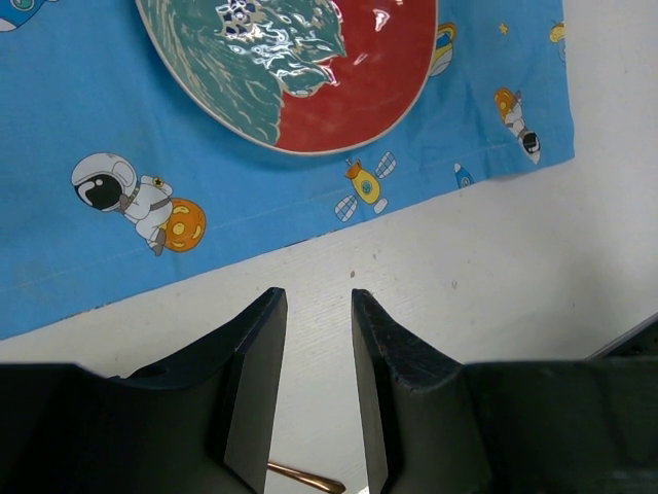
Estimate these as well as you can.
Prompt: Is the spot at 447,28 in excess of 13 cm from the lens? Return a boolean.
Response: True

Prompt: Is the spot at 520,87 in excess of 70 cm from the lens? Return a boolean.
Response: False

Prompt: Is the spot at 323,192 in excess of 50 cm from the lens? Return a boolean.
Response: False

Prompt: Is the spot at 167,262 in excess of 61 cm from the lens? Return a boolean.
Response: False

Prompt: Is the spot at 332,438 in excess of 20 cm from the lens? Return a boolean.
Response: True

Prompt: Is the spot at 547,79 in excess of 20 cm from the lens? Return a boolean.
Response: True

